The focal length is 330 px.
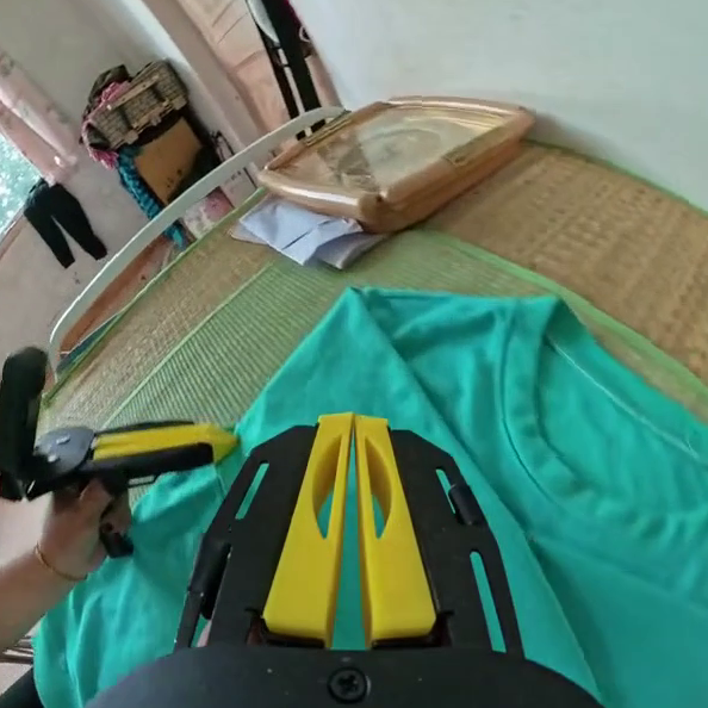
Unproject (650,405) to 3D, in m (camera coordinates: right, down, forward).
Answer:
(0.262, 0.031, 0.225)

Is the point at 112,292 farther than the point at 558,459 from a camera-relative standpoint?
Yes

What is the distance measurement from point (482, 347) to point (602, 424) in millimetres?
133

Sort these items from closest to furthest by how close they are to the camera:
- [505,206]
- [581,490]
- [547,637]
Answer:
[547,637] → [581,490] → [505,206]

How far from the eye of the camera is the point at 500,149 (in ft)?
1.546

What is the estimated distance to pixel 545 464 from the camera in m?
0.234

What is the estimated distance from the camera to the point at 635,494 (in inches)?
7.55

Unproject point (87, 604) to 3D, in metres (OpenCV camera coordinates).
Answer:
(-0.364, 0.310, 0.273)

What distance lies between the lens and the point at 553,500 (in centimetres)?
21.5

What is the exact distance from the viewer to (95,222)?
2.166m

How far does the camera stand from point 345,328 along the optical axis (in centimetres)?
36.8

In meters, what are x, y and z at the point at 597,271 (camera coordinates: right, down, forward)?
(0.278, -0.109, 0.328)

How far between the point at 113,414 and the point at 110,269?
405 mm

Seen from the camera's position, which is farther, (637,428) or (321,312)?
(321,312)

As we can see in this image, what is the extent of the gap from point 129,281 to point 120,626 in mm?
2754

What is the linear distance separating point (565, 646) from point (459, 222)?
0.487 metres

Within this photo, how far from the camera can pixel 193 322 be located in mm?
552

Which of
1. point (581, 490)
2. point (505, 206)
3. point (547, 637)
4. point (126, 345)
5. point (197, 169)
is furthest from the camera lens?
point (197, 169)

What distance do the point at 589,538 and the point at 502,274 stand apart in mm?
291

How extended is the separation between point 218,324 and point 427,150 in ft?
1.394

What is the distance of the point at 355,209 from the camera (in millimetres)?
443

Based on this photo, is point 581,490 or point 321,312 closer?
point 581,490

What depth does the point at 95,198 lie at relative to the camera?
2070 millimetres
